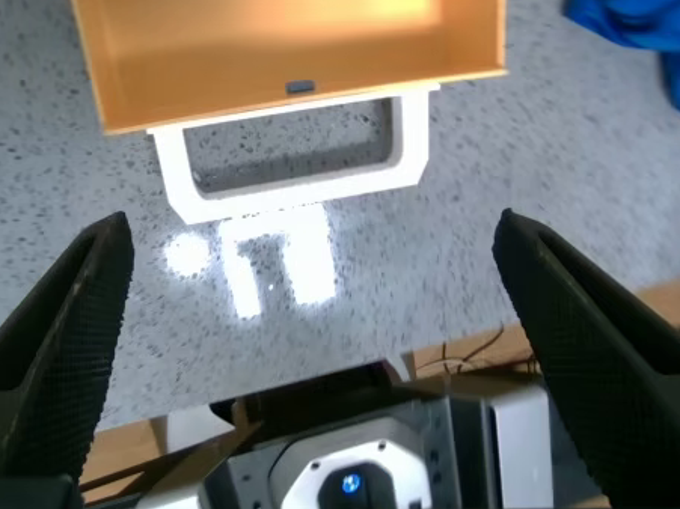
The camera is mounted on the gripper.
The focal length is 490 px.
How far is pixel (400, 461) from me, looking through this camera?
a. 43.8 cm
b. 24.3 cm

a

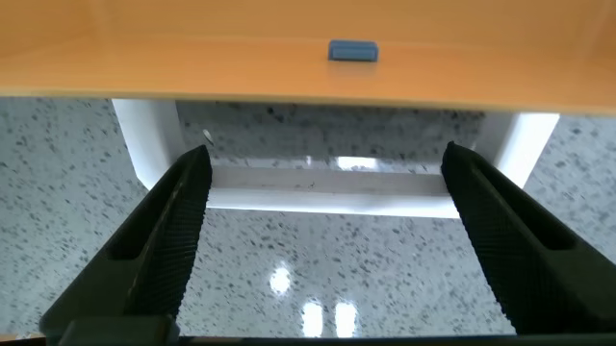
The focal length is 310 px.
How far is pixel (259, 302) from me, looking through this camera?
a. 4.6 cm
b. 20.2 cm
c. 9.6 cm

b

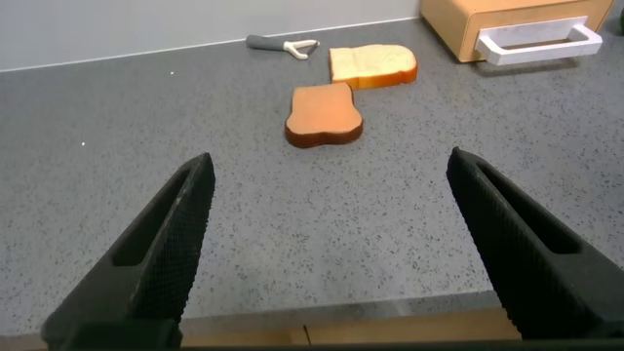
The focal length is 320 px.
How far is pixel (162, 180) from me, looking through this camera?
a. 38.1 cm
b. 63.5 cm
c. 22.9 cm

a

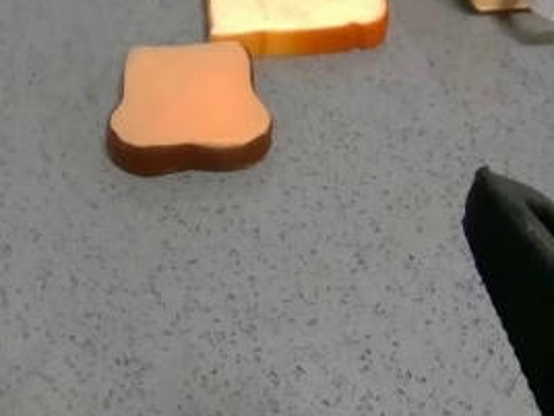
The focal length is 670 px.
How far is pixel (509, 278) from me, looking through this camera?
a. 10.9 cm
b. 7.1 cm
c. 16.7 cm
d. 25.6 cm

a

